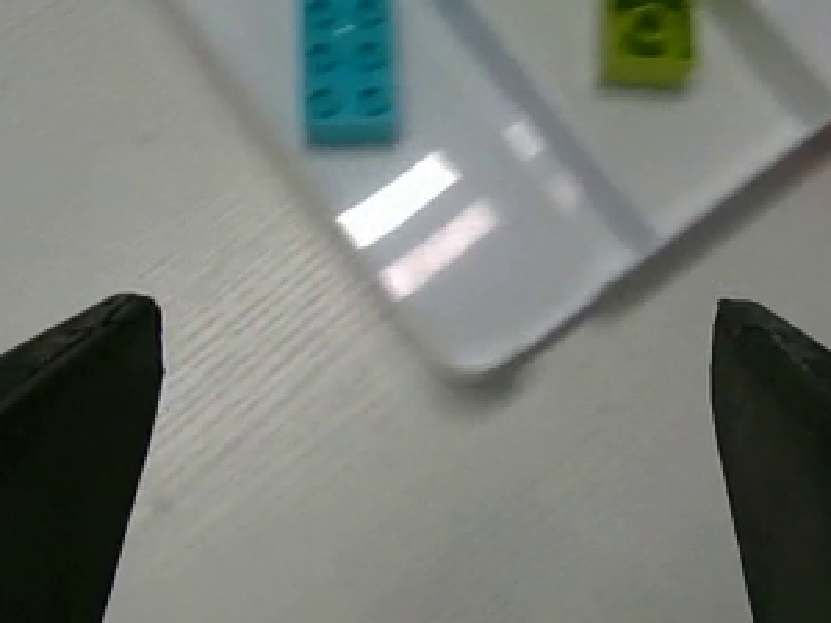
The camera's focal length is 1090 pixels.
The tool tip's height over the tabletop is 207 mm.
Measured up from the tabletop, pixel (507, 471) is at 0 mm.
